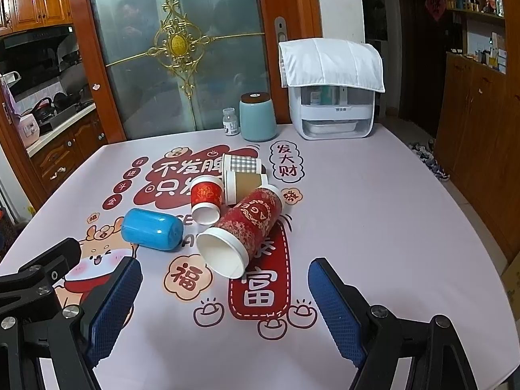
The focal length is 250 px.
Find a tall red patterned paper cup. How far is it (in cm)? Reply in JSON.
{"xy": [234, 233], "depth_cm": 34.4}
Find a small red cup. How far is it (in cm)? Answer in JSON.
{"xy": [205, 187], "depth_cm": 47.8}
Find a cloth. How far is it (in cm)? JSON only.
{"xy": [212, 359], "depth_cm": 27.2}
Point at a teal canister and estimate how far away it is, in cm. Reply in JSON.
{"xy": [257, 106], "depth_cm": 67.7}
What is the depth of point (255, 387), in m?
0.234
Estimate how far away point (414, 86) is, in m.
2.270
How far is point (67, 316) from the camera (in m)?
0.071
